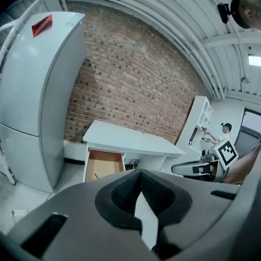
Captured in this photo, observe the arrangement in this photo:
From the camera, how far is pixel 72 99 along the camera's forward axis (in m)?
0.85

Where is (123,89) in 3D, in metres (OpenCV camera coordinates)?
(-0.101, -0.561, 1.000)

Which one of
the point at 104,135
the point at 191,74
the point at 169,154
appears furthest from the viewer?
the point at 191,74

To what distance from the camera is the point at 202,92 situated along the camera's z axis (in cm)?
153.1

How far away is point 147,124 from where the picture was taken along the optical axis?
4.282 ft

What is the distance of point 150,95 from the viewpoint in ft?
3.75

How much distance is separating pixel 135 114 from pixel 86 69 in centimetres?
89.6

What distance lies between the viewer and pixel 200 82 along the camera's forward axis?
4.523 feet

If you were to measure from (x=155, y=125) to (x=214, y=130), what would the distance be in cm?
253.0

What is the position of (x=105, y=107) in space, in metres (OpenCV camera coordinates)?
(-0.339, -0.307, 1.010)

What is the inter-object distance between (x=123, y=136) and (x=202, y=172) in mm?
705

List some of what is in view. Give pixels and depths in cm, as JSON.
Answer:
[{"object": "drawer", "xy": [104, 166], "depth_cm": 65.3}]

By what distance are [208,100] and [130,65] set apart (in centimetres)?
182.5

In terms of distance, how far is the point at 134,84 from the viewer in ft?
3.33

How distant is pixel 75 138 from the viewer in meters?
1.01

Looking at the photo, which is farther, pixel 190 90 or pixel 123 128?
pixel 190 90

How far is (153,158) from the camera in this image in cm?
105.2

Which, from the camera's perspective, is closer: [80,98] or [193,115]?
[80,98]
